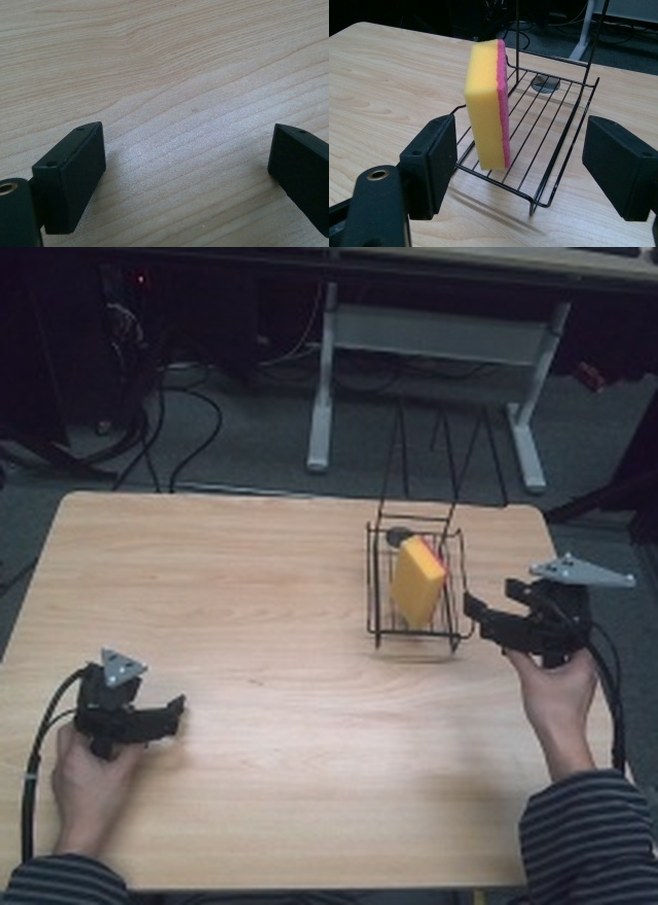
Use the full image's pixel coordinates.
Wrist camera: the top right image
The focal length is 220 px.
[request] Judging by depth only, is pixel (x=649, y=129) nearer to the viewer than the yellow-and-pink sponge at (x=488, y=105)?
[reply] No.
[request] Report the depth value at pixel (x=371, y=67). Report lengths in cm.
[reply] 45.8
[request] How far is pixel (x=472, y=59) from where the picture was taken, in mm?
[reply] 183
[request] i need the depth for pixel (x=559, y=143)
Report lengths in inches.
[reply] 11.4
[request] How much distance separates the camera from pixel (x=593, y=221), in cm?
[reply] 22.5
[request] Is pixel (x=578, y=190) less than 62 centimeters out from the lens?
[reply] Yes.
